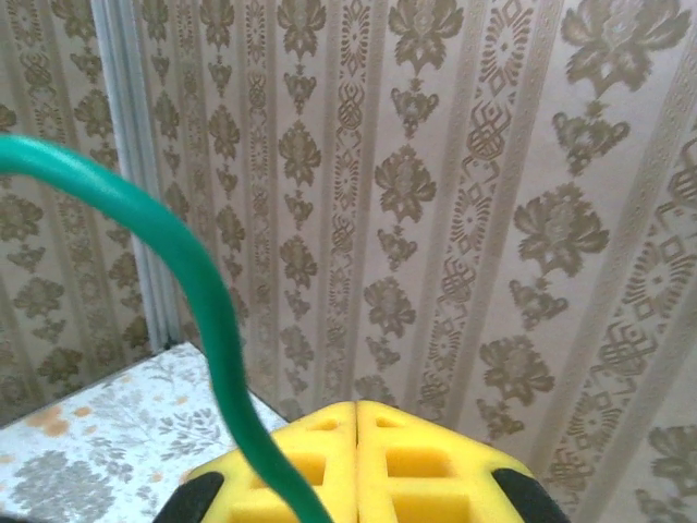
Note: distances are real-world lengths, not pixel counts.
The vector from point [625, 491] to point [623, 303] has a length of 6.7 inches.
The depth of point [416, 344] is 18.5 inches.
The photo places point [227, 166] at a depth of 24.2 inches.
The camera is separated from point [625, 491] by 13.9 inches.
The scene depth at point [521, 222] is 13.7 inches.
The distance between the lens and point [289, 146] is 20.2 inches.
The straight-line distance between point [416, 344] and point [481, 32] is 12.0 inches.
